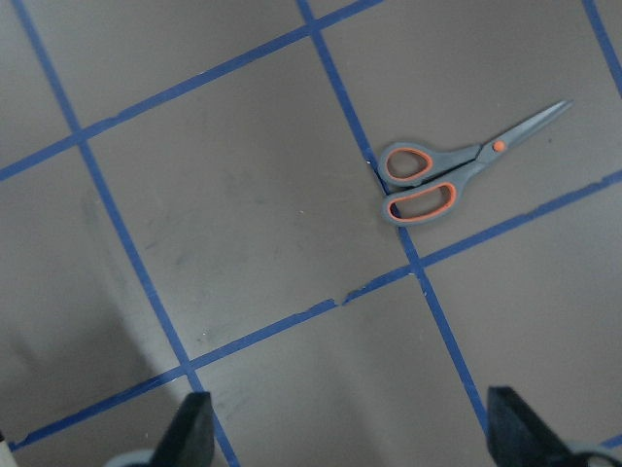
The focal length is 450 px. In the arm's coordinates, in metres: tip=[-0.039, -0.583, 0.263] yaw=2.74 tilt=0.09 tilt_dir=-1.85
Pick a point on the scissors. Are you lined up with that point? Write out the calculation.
Scissors: pixel (445, 172)
Going straight down, the gripper lands at: (332, 292)
Offset right in the image ≈ 0.107 m
Offset up in the image ≈ 0.109 m
Image right, in the arm's axes = (cos(yaw), sin(yaw)) = (cos(2.74), sin(2.74)) = (-0.920, 0.391)
Image up, in the arm's axes = (-sin(yaw), cos(yaw)) = (-0.391, -0.920)
Move = offset right × image right + offset up × image up = 0.107 × (-0.920, 0.391) + 0.109 × (-0.391, -0.920) = (-0.141, -0.058) m
Goal = tip + move = (-0.039, -0.583) + (-0.141, -0.058) = (-0.180, -0.641) m
Length of the move = √((-0.141)² + (-0.058)²) = 0.152 m
Lined up (within 0.02 m)? 0.152 ≥ 0.02, so no
